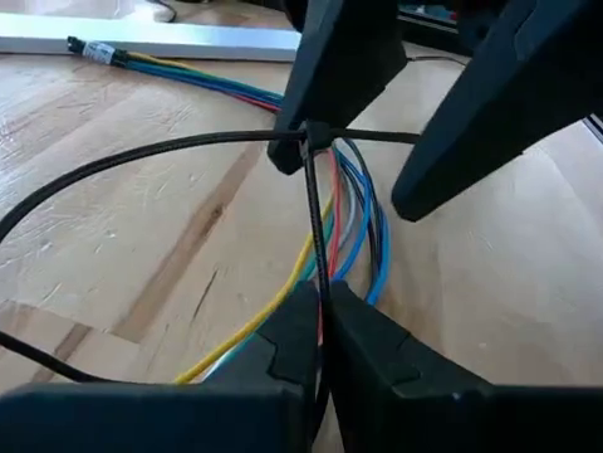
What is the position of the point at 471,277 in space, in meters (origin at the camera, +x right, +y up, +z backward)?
(0.068, -0.021, -0.167)

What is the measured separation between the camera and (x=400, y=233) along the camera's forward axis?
7.09 inches

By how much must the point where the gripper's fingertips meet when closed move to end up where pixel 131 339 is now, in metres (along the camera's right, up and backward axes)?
(-0.053, -0.012, -0.004)

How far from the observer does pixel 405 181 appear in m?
0.092

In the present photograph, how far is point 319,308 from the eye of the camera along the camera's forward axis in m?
0.090

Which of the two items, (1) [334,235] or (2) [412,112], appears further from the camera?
(2) [412,112]

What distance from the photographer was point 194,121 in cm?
22.3

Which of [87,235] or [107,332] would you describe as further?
[87,235]

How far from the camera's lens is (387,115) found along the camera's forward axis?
286 millimetres

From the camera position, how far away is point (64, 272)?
126 millimetres

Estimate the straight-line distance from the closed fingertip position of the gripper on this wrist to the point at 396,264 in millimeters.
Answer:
63

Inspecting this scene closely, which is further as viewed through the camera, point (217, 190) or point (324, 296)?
point (217, 190)

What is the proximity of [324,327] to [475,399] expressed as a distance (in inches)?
2.17

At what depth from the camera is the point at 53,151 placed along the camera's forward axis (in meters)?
0.175

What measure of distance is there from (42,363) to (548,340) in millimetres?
162

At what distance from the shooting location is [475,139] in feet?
0.290

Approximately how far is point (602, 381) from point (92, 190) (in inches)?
7.74

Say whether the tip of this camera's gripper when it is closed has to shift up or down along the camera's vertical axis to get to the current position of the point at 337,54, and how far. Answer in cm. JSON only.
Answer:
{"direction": "up", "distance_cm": 7.0}

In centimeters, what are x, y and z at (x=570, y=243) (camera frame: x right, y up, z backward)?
(13.0, -0.8, -20.3)

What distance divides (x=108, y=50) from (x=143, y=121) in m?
0.083

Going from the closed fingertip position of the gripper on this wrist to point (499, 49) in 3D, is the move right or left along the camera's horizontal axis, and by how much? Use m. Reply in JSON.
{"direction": "right", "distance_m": 0.037}

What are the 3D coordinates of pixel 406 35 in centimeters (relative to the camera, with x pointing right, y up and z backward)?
(12.0, 21.9, -47.4)

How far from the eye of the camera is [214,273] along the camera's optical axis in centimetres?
13.9

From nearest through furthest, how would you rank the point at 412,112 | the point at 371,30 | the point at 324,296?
the point at 324,296 < the point at 371,30 < the point at 412,112

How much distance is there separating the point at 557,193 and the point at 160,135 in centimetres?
22.6

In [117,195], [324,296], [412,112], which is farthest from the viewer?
[412,112]

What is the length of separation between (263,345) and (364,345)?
1.7cm
